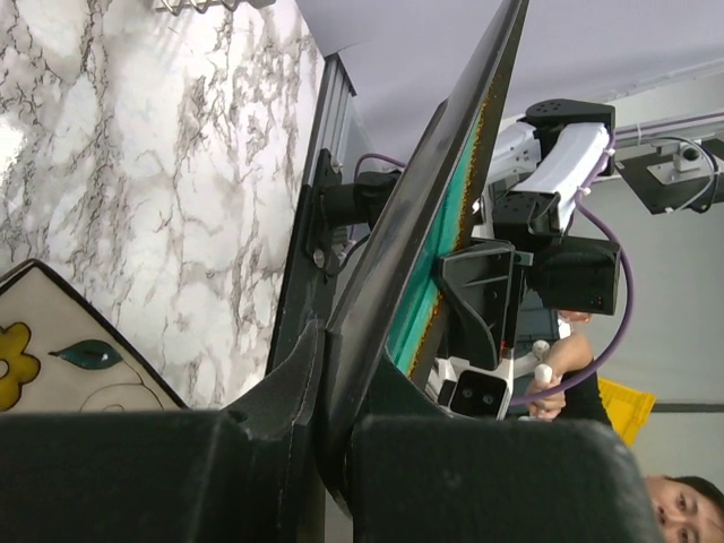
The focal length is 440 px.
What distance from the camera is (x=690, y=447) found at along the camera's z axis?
2315mm

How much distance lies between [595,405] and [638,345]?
5.284 ft

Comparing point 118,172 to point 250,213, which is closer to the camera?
point 118,172

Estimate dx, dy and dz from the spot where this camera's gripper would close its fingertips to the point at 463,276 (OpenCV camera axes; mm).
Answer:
(71, -19, 142)

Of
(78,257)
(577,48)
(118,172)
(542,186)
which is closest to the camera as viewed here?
(78,257)

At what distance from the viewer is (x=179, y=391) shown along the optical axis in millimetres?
380

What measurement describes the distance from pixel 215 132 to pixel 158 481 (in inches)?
18.84

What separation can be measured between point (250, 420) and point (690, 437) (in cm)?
296.6

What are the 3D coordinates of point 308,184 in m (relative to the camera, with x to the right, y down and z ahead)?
(-0.083, -0.135, 0.650)

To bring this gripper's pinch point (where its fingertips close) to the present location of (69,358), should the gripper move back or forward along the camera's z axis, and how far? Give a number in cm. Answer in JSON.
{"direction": "forward", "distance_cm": 12.7}

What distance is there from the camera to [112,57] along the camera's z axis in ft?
1.13

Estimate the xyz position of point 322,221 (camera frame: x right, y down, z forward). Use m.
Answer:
(-0.063, -0.083, 0.664)

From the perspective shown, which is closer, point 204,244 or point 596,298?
point 596,298

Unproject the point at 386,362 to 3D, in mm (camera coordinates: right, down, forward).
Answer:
(5, 21, 106)

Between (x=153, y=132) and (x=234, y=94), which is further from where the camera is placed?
(x=234, y=94)

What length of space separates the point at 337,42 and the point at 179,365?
622mm

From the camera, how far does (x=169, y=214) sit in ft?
1.27

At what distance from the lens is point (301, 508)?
2.47 inches

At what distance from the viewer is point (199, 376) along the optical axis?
40.4 centimetres

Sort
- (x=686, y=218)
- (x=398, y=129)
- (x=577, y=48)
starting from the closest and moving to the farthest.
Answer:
(x=577, y=48)
(x=398, y=129)
(x=686, y=218)

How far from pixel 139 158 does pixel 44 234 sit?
108 mm

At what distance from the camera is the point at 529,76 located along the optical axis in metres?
0.84

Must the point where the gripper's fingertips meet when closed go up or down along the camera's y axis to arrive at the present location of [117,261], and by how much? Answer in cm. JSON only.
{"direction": "up", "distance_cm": 3.0}

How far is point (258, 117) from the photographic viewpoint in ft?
1.77

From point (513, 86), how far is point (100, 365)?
85.5 centimetres

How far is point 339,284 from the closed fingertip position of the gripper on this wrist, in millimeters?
575

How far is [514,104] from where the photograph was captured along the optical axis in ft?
2.96
